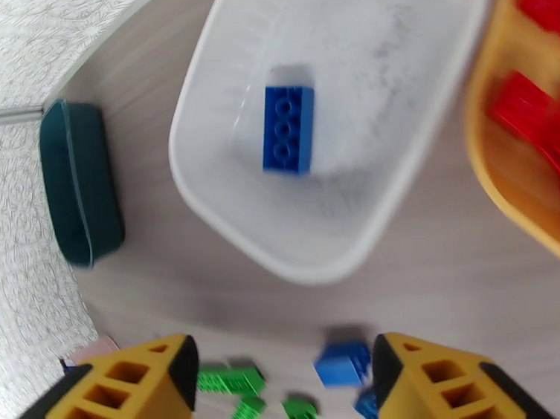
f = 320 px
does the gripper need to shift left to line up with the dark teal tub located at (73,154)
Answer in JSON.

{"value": true}

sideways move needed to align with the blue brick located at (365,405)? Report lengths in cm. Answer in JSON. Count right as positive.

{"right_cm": 7.2}

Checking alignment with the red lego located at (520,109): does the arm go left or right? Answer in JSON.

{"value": "right"}

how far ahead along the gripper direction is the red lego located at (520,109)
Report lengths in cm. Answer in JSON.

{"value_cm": 8.4}

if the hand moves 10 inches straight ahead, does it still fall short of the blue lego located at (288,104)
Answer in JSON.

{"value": false}

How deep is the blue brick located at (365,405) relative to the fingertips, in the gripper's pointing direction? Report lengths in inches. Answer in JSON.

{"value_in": 2.7}

